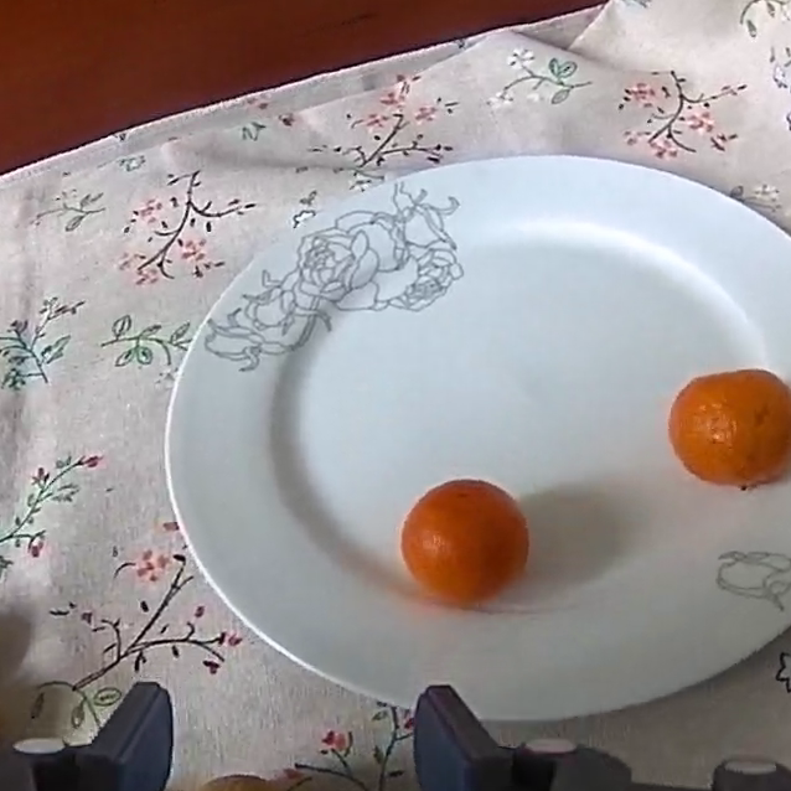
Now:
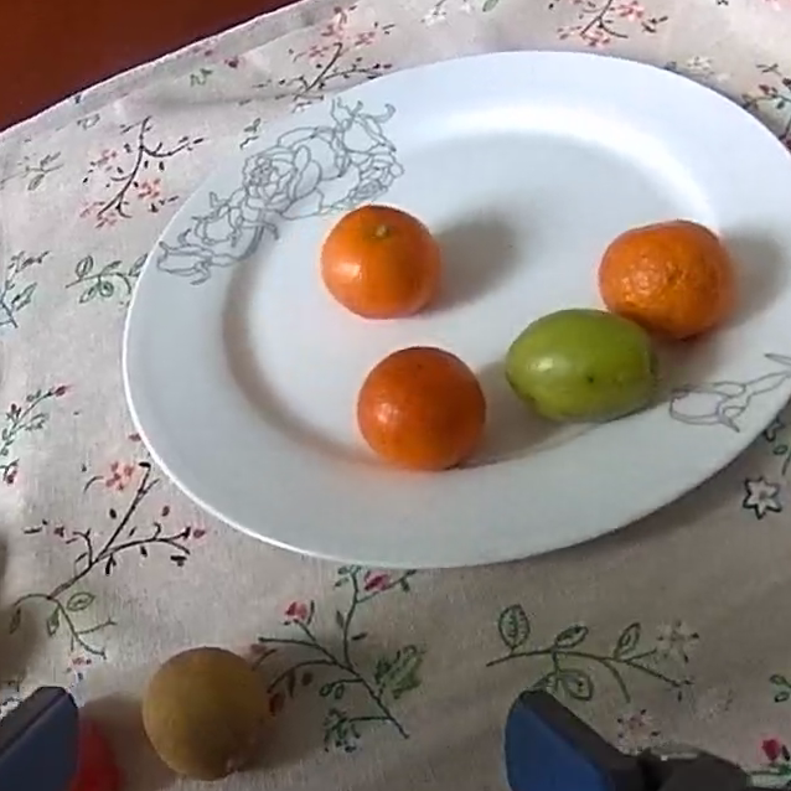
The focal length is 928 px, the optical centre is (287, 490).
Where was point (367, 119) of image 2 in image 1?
[430, 210]
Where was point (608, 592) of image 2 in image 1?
[640, 751]
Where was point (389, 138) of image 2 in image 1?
[451, 234]
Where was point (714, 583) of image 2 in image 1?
[741, 752]
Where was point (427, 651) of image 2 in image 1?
out of view
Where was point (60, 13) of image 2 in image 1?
[115, 46]
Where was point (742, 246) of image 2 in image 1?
out of view
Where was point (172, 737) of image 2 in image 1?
out of view
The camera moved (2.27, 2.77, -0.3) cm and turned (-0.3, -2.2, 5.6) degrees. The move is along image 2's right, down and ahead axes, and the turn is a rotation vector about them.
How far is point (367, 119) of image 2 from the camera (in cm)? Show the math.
Same point in image 1: (430, 210)
Lens distortion: too large to triangulate
Depth ≈ 30.8 cm
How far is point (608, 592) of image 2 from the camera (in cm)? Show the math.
Same point in image 1: (640, 751)
Lens distortion: too large to triangulate
Depth ≈ 19.6 cm
